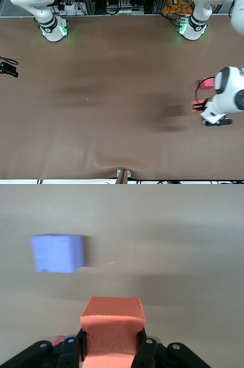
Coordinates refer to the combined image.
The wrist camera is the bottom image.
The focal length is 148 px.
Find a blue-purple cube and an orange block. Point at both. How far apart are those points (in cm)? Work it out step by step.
Blue-purple cube: pixel (58, 253), depth ≈ 23.0 cm
Orange block: pixel (112, 310), depth ≈ 13.9 cm
Offset across the image ≈ 11.4 cm
Depth offset = 23.0 − 13.9 = 9.1 cm
Distance = √(offset across the image² + depth offset²) = √(11.4² + 9.1²) = 14.6 cm
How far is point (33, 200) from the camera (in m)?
0.260
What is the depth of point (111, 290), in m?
0.310
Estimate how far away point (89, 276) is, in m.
0.302
